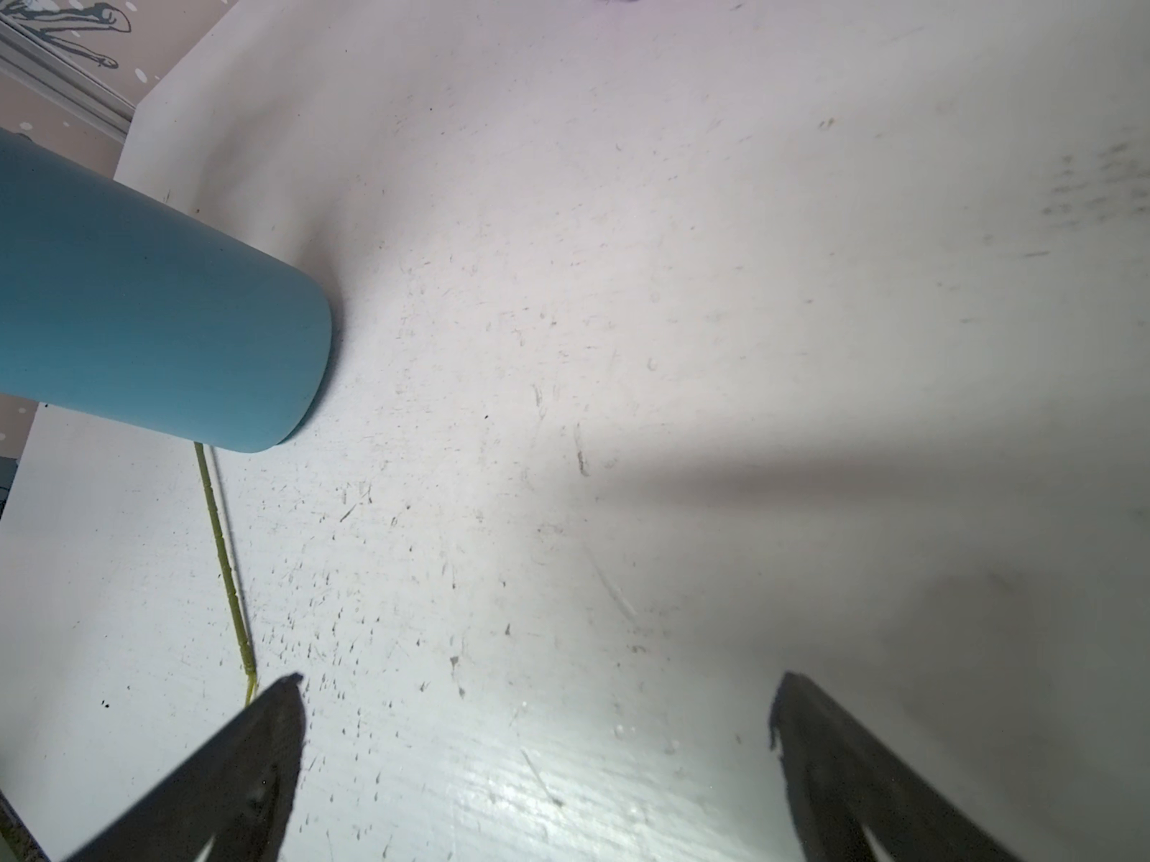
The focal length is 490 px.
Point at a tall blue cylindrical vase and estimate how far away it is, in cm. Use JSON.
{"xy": [39, 285], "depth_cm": 16.7}
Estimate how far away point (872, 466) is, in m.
0.120
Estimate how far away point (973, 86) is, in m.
0.128
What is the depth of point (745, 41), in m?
0.169
